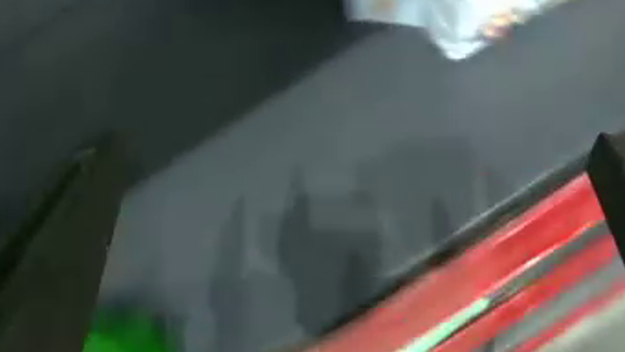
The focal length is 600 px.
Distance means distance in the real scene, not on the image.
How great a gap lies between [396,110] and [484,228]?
87 millimetres

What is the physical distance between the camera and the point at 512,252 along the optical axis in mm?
324

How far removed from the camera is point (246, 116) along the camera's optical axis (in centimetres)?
38.3

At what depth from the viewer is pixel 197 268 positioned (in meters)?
0.353

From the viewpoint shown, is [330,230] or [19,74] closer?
[330,230]

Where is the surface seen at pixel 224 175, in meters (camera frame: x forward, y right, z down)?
(0.371, -0.054, -0.001)

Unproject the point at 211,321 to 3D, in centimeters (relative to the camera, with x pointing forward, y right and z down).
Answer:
(33.9, -5.7, 8.3)

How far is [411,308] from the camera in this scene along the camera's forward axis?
12.69 inches

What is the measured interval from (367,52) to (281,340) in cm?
18.2

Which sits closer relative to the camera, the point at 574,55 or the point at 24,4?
the point at 574,55

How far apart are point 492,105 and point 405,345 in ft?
0.471

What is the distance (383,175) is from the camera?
34.4 cm

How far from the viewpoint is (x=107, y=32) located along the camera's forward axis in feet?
1.434

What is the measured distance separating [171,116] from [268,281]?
135 mm

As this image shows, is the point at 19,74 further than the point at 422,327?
Yes

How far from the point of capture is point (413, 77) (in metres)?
0.361

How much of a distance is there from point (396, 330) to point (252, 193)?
117 millimetres

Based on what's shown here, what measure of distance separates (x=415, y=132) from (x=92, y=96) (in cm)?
22.9

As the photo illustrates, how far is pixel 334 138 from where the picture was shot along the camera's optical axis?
0.361m

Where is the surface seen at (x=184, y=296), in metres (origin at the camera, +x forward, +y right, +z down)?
(0.349, -0.075, 0.070)

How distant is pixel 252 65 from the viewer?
39.6cm
